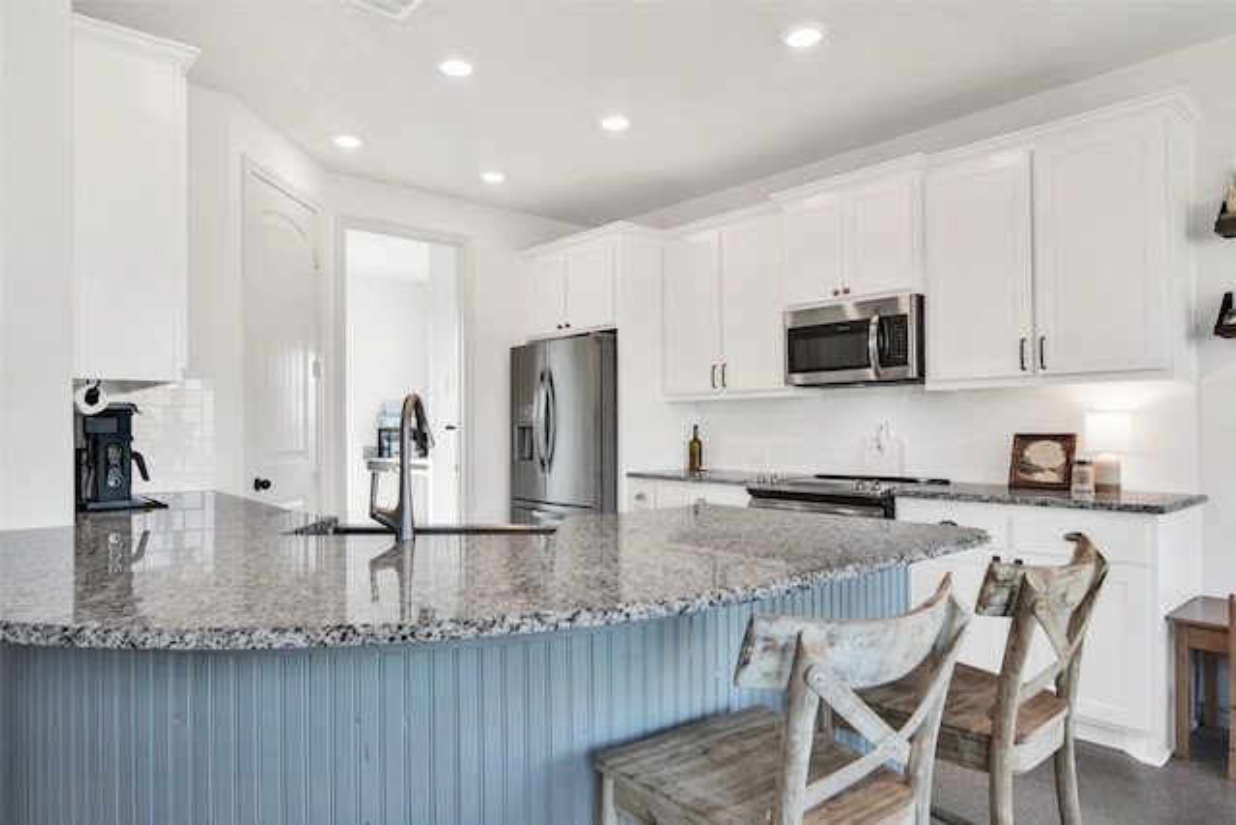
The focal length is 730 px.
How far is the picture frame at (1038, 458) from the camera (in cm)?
319.7
